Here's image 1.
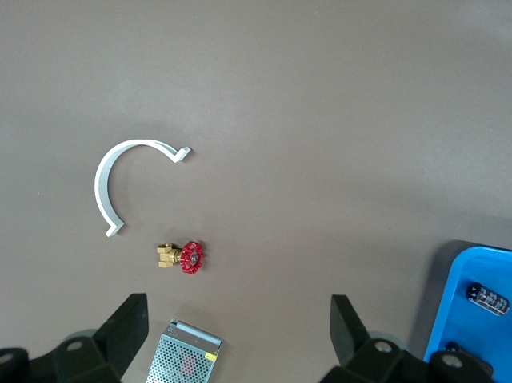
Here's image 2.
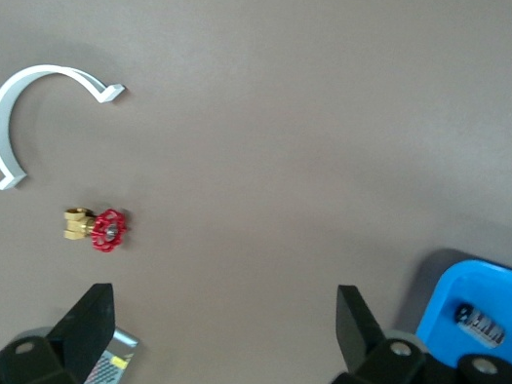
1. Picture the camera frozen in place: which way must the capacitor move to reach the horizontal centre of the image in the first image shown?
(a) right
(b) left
b
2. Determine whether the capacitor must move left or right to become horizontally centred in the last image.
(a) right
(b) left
b
